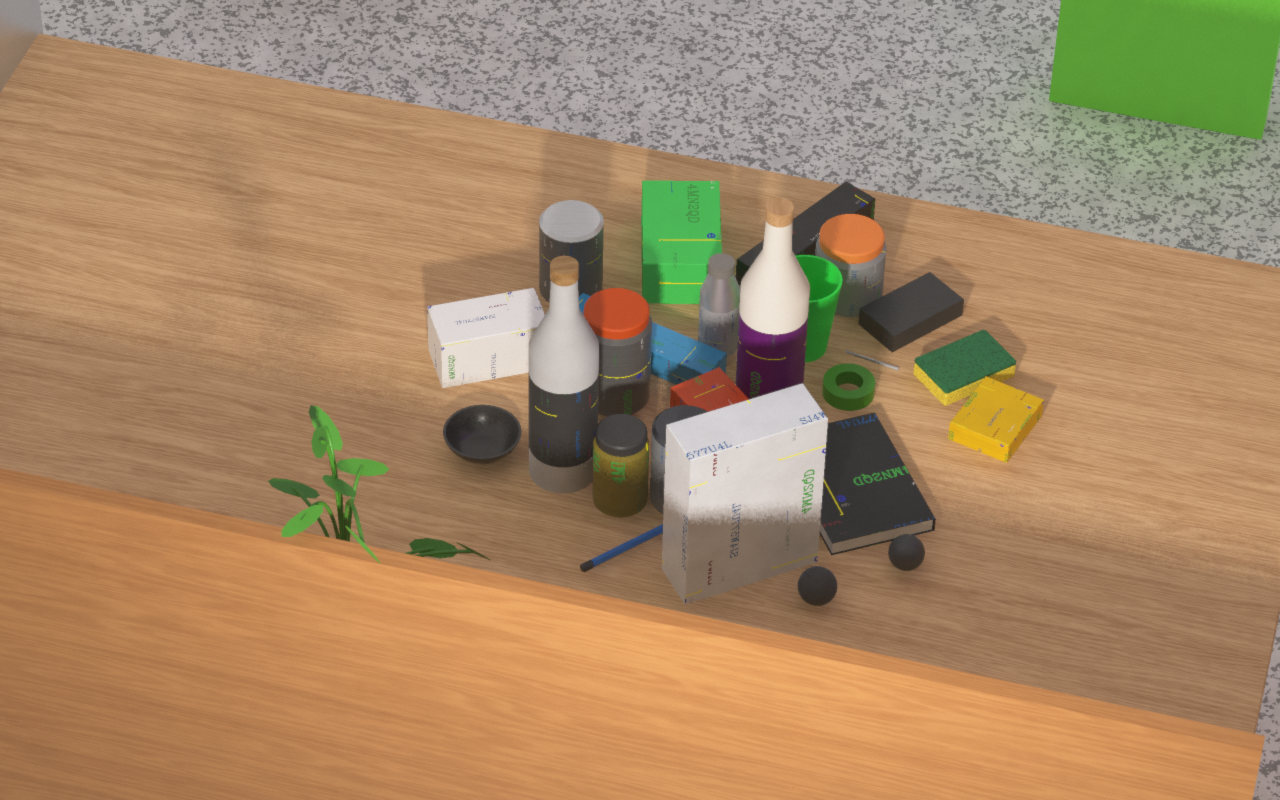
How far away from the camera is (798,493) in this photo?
153.70 inches

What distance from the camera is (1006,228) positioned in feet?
14.454

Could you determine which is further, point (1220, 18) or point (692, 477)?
point (1220, 18)

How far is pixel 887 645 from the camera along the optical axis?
3.906 m

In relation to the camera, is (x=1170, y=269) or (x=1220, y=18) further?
(x=1220, y=18)

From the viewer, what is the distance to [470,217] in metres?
4.402

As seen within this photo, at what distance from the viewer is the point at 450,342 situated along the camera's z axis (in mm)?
4139

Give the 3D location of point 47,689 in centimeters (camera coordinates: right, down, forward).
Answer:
(-61.7, 30.1, 383.7)

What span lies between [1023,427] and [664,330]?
1.395 feet

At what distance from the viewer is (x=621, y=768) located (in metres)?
3.674

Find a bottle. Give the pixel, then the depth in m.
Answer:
[773,311], 4.014 m

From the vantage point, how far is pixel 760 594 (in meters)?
3.957

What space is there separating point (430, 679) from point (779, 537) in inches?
18.49

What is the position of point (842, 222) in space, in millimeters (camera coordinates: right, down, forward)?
(234, -205, 4257)

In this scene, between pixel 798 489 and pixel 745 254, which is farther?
pixel 745 254

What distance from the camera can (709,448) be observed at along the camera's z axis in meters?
3.808

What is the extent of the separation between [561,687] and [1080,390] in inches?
34.36

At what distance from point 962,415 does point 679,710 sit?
0.686 meters
